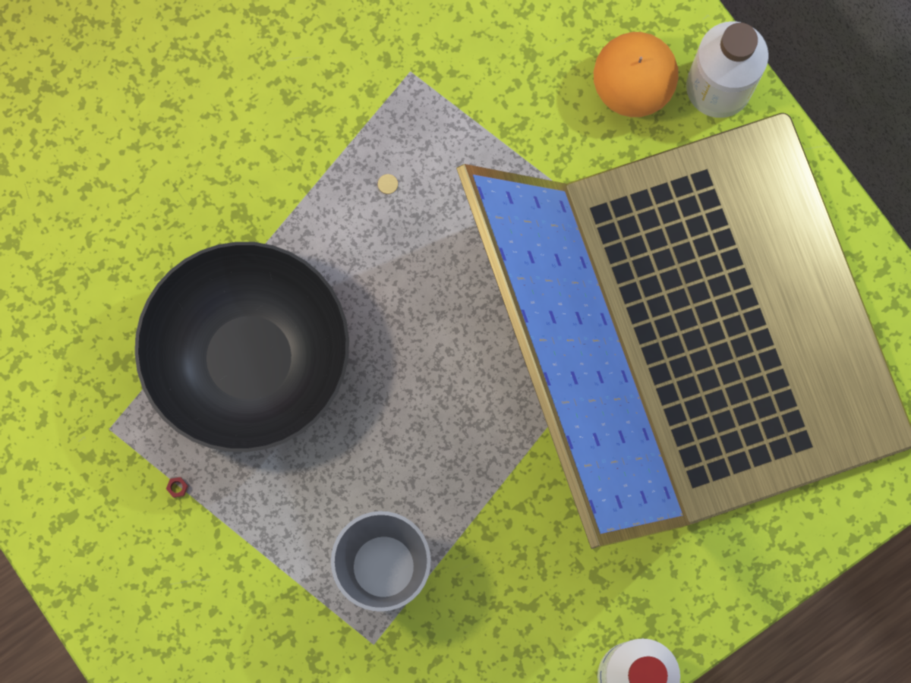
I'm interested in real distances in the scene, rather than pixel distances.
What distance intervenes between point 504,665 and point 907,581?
868 mm

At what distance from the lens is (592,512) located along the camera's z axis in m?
1.432

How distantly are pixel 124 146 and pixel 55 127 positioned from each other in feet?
0.214

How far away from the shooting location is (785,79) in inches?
83.27

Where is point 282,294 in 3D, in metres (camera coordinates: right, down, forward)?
(-0.152, -0.041, 1.625)

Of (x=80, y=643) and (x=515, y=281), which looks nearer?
(x=515, y=281)

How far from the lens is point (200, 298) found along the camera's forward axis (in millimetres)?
1620

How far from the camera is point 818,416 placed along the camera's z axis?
5.287ft

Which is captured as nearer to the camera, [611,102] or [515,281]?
[515,281]

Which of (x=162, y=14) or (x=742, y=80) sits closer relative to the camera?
(x=742, y=80)

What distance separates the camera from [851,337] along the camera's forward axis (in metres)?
1.625

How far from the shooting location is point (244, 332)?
1.631 metres

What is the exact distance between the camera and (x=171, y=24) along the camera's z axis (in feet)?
5.536

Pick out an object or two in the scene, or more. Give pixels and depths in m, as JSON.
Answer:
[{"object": "nut", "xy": [182, 491], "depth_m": 1.600}, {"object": "bowl", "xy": [241, 347], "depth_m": 1.628}]

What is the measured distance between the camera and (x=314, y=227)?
165.3 cm

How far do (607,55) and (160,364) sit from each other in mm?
472

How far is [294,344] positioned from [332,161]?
0.171 metres

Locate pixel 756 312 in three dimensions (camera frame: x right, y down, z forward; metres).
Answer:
(0.263, -0.026, 1.627)
